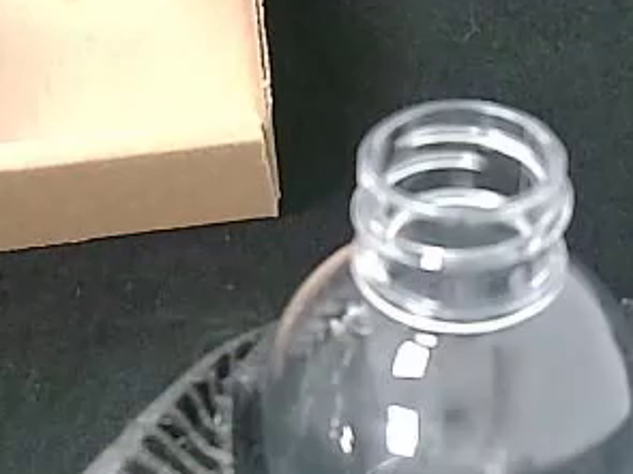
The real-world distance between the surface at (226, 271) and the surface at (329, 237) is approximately 2.8 cm.
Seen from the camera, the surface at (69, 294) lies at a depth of 25.9 cm.
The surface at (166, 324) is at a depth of 25.4 cm.
